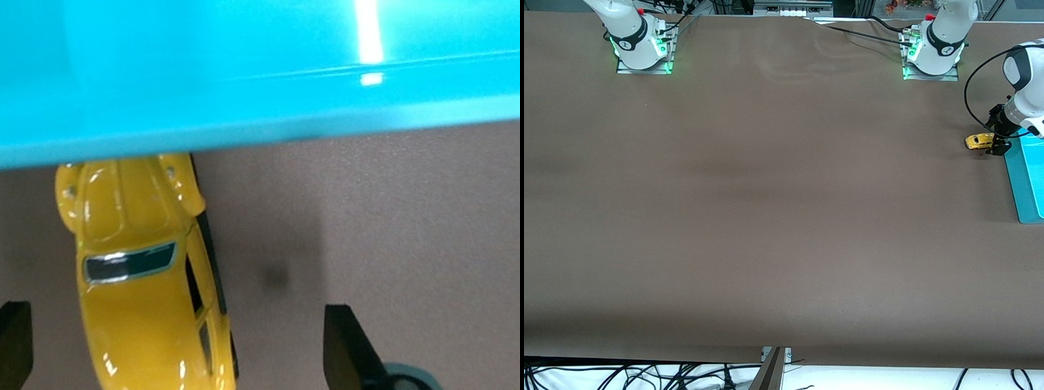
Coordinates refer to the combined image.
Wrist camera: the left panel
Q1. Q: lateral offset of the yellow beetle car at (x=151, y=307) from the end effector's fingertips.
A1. Something like 0.7 centimetres left.

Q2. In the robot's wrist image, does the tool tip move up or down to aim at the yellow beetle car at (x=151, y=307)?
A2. Nudge it up.

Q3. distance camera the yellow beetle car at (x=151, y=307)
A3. It's roughly 14.2 centimetres from the lens.

